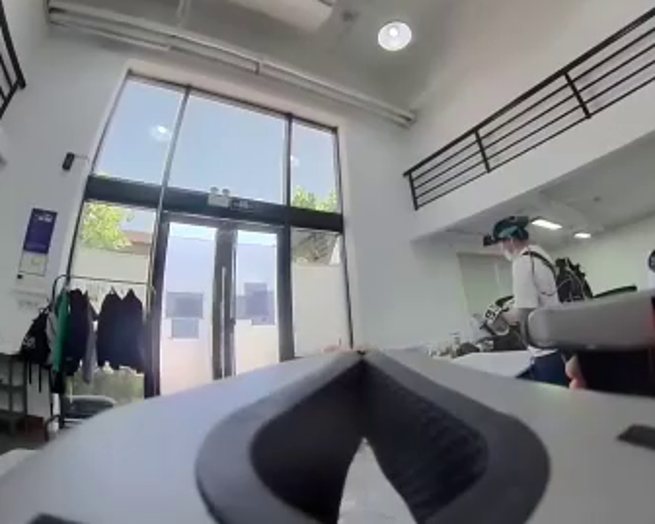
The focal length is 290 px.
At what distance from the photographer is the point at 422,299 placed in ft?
15.580

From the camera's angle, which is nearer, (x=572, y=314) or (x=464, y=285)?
(x=572, y=314)

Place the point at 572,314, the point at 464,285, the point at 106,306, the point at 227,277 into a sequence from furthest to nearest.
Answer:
the point at 464,285 > the point at 227,277 > the point at 106,306 > the point at 572,314

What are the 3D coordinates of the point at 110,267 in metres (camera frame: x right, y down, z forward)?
(-2.489, 0.140, 3.003)

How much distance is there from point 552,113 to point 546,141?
42.0cm

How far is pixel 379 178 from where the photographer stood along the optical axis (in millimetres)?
4853

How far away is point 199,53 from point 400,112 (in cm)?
361.0

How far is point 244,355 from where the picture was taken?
11.656 feet

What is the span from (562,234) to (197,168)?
705.3 cm

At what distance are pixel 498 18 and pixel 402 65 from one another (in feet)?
6.673

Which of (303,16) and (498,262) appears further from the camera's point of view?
(498,262)

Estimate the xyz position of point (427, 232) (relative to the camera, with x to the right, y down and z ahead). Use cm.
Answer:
(166.7, -46.2, 470.2)

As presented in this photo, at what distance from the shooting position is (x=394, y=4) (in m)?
3.598

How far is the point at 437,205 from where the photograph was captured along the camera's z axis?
452.1 cm

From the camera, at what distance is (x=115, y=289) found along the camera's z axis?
2.897 m

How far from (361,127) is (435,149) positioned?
1388mm

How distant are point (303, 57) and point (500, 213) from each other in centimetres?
417.3

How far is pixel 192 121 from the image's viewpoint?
3.769m

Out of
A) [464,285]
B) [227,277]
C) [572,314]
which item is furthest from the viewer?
[464,285]

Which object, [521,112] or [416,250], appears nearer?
[521,112]

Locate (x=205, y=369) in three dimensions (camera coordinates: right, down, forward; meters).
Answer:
(-1.422, 1.285, 3.331)

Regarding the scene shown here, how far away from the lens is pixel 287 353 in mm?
3736

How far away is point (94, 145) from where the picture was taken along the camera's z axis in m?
2.780
